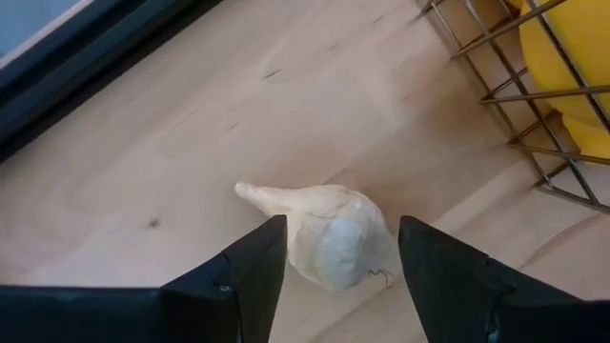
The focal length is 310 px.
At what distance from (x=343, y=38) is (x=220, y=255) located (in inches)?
4.47

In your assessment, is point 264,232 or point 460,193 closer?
point 264,232

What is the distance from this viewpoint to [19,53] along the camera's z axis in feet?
0.40

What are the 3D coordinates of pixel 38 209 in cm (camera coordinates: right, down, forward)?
(-12.7, 1.6, 14.4)

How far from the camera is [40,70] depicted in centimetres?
12.6

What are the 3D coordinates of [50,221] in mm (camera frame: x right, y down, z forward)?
(-122, 22, 145)

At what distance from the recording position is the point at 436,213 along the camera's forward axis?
147 mm

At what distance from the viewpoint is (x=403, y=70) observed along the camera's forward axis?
0.14m

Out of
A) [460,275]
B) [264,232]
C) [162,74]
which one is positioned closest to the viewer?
[460,275]

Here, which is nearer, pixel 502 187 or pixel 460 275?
pixel 460 275

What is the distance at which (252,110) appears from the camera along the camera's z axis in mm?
143

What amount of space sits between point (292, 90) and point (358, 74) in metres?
0.03

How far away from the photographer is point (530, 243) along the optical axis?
150mm

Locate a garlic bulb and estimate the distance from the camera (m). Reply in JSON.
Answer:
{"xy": [328, 236], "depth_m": 0.108}

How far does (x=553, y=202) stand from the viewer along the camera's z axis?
0.486 ft

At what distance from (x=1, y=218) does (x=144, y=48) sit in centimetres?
10.5

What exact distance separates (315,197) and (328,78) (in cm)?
6.0

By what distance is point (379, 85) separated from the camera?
144 millimetres
